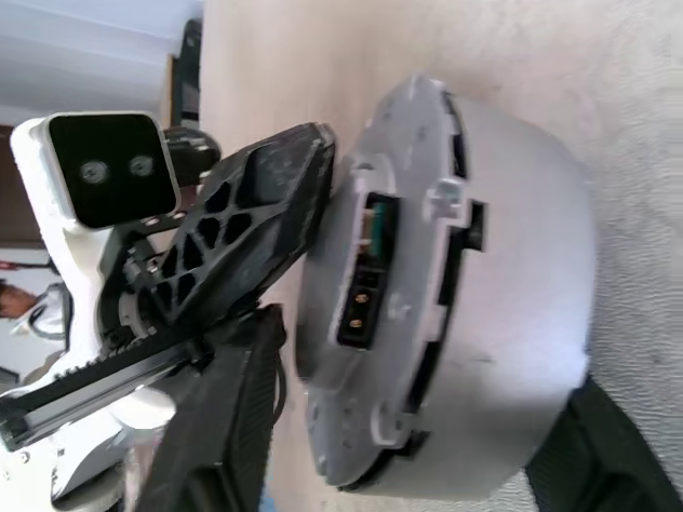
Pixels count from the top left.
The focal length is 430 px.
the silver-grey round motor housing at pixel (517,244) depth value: 68mm.
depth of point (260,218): 97mm.
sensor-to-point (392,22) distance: 190mm.
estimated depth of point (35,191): 140mm.
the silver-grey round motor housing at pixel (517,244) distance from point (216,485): 58mm.
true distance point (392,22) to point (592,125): 117mm.
